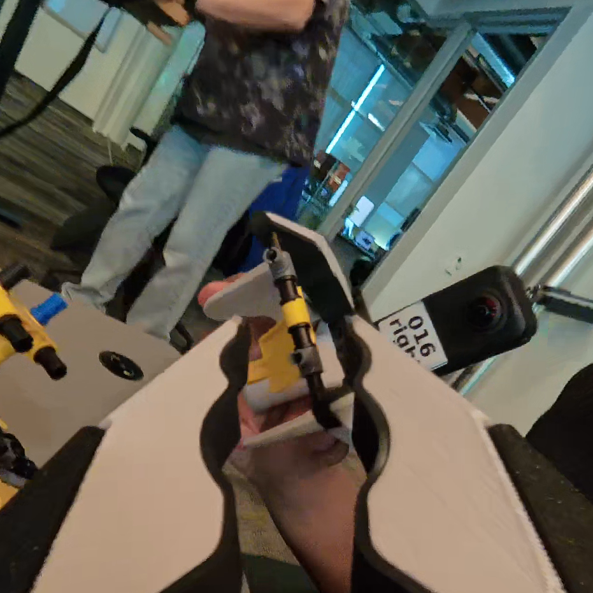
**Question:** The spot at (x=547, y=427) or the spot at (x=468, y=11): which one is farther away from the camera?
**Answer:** The spot at (x=468, y=11).

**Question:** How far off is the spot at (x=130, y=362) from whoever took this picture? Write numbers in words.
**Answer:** Thirty-nine centimetres.

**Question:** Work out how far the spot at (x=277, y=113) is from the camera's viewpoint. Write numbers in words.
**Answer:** One hundred sixty-seven centimetres.

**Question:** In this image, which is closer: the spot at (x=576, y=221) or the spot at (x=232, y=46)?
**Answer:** The spot at (x=232, y=46).

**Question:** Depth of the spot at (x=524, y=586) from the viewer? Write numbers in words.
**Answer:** Six centimetres.

